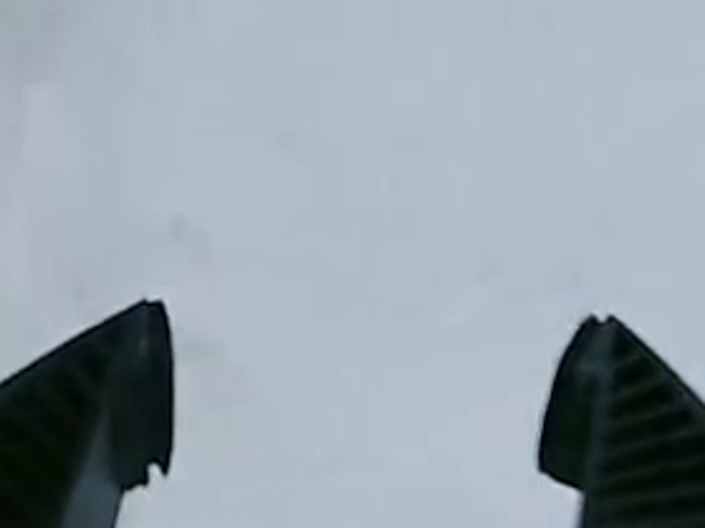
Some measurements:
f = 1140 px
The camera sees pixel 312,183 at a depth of 22.7 cm.
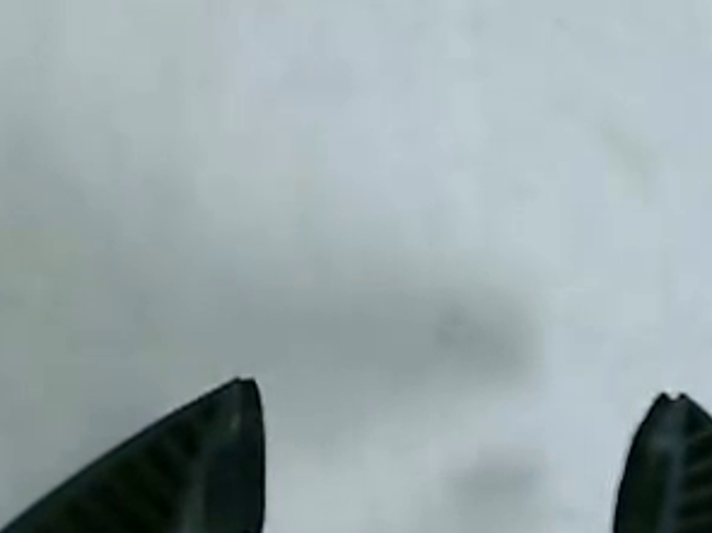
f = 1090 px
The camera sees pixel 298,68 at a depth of 13.5 cm.
